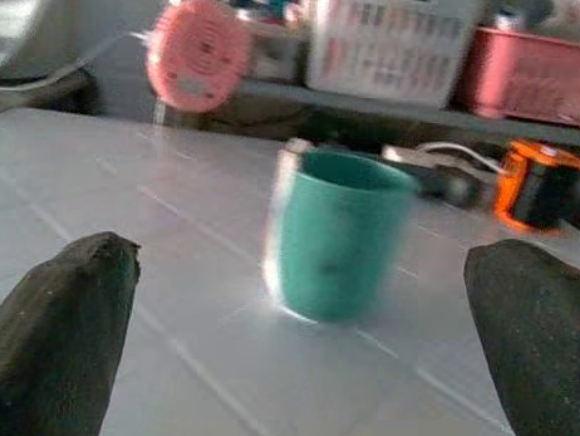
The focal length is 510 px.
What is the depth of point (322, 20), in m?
0.719
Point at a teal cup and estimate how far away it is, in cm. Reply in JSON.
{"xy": [342, 206], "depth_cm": 27.2}
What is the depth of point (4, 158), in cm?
52.7
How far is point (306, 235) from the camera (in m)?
0.289
